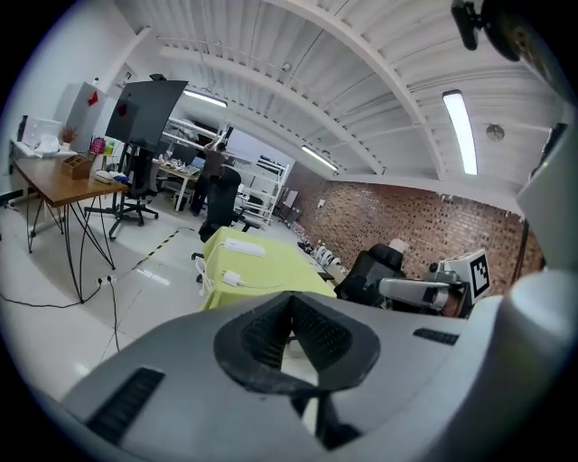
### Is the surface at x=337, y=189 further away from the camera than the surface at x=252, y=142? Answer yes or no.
no

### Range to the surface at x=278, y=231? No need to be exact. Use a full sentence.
The depth of the surface at x=278, y=231 is 453cm.

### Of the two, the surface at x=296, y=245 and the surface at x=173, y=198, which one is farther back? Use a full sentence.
Measured from the camera, the farther of the surface at x=296, y=245 and the surface at x=173, y=198 is the surface at x=296, y=245.

